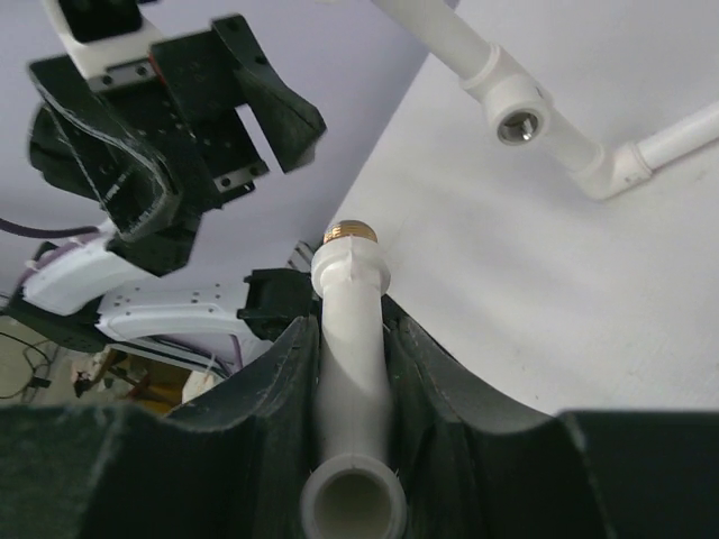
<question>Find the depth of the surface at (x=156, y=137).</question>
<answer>About 25.5 centimetres.</answer>
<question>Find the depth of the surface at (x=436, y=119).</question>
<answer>About 62.5 centimetres.</answer>
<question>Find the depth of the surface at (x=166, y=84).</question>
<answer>About 25.7 centimetres.</answer>
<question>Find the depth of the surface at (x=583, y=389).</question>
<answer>About 32.1 centimetres.</answer>
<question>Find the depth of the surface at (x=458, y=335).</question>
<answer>About 43.8 centimetres.</answer>
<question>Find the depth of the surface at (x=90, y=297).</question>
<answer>About 46.6 centimetres.</answer>
